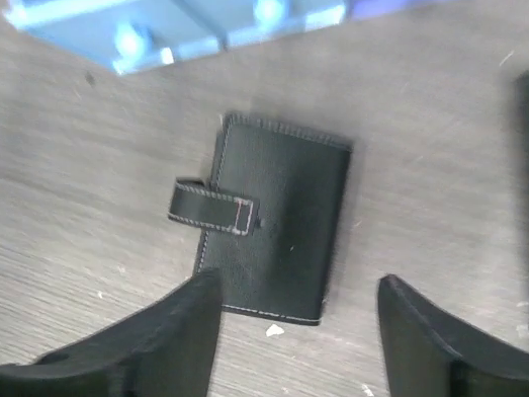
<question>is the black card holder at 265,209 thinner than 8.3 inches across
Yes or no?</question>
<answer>yes</answer>
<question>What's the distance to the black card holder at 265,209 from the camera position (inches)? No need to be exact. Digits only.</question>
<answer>9</answer>
